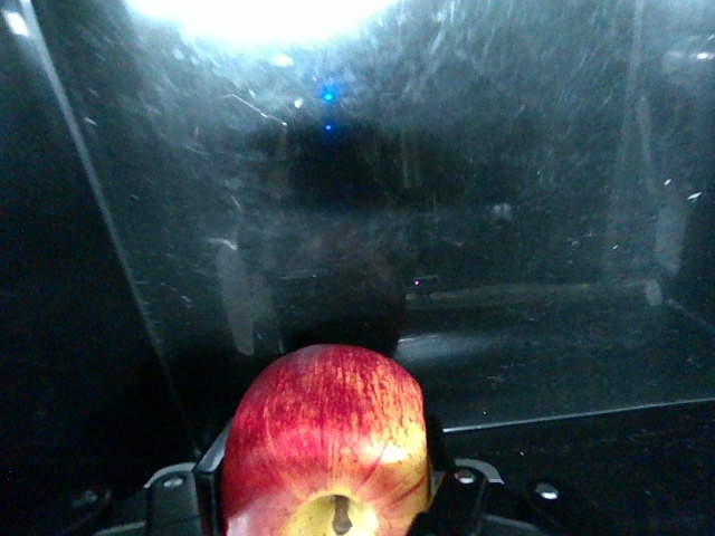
range to the point at (695,131) (centimetres): 15.2
the point at (688,221) distance from viewpoint (centimetres): 16.5
depth to the point at (169,173) (centimetres): 15.4
measured depth of the apple at (326,441) (centimetres): 12.4
how much farther the point at (591,344) is than the point at (377,84) (centimetres): 4.5
